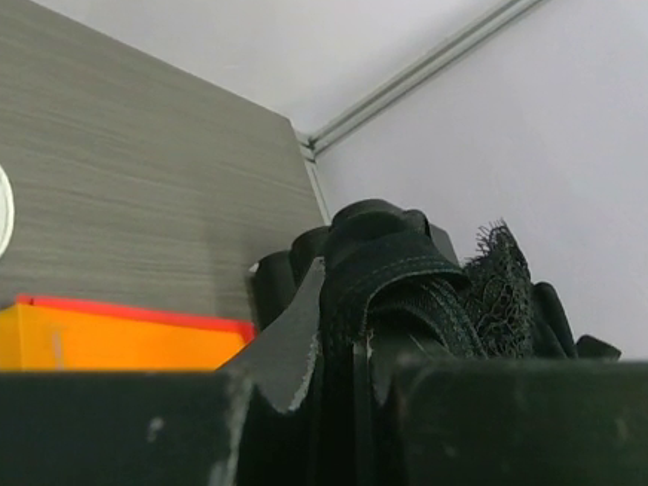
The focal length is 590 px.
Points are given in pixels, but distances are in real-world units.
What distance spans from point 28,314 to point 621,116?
711 millimetres

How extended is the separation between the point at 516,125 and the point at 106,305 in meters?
0.608

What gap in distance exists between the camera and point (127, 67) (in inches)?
26.88

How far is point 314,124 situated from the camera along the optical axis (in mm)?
987

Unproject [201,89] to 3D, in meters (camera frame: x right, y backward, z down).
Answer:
(-0.164, -0.783, -0.206)

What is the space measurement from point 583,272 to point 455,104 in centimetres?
31.8

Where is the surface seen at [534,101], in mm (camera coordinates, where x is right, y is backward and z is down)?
(302, -811, -203)

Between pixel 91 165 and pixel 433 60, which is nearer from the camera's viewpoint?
pixel 91 165

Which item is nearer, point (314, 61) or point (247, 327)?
point (247, 327)

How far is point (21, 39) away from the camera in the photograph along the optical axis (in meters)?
0.575

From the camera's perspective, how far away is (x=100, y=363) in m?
0.437

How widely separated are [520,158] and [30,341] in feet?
2.158

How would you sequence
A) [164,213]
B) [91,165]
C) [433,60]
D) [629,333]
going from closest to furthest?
[91,165], [164,213], [629,333], [433,60]

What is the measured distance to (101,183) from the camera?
57.0 centimetres

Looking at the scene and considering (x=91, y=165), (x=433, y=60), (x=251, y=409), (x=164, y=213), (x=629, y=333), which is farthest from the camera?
(x=433, y=60)

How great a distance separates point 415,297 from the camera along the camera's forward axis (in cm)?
12.2

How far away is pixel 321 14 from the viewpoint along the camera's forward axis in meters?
0.753

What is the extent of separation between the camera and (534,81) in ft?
2.670

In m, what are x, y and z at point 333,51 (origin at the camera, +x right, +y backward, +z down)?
(0.014, -0.828, -0.277)

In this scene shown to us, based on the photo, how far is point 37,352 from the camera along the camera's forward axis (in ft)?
1.311

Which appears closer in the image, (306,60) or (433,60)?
(306,60)

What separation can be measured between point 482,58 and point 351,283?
2.720ft

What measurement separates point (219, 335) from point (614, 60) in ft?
2.040
